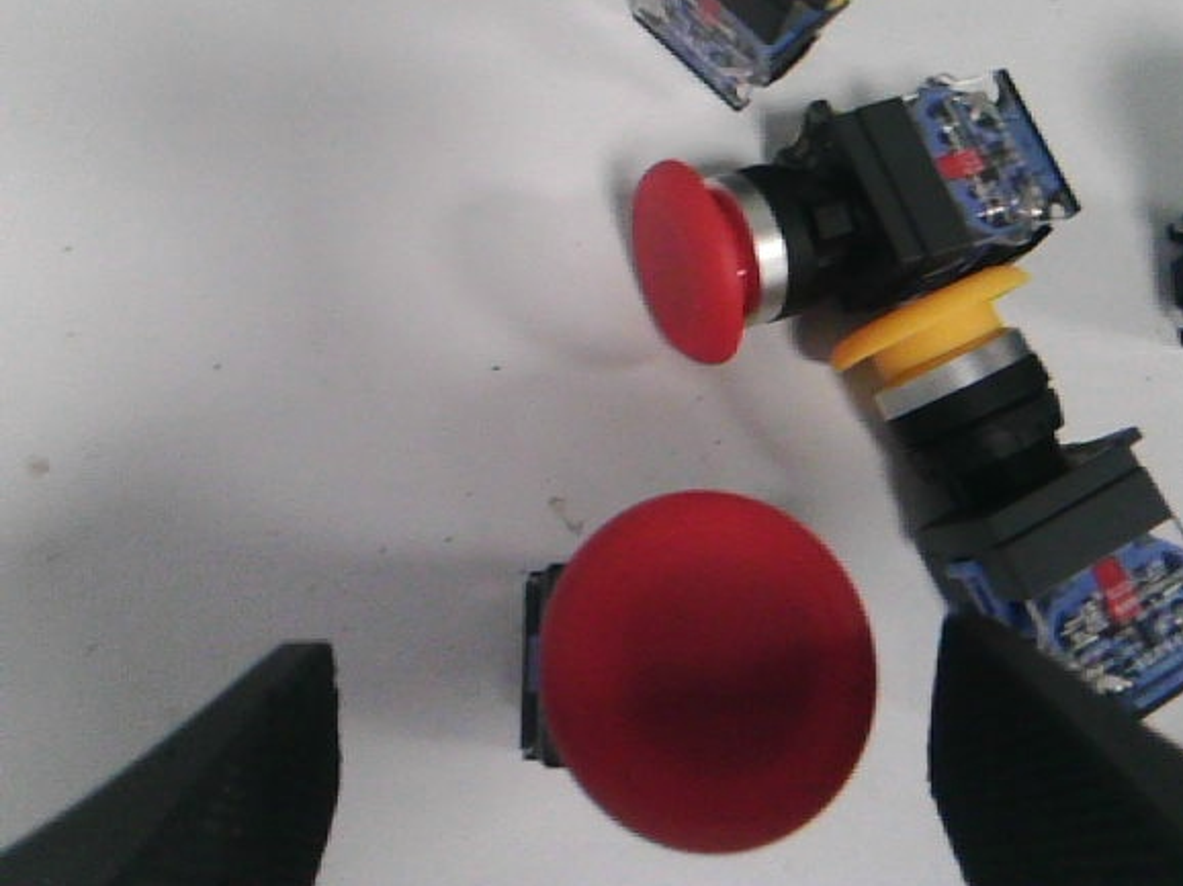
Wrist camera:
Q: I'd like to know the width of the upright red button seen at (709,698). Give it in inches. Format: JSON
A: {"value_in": 1.5}
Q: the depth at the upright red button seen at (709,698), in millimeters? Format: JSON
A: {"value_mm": 110}
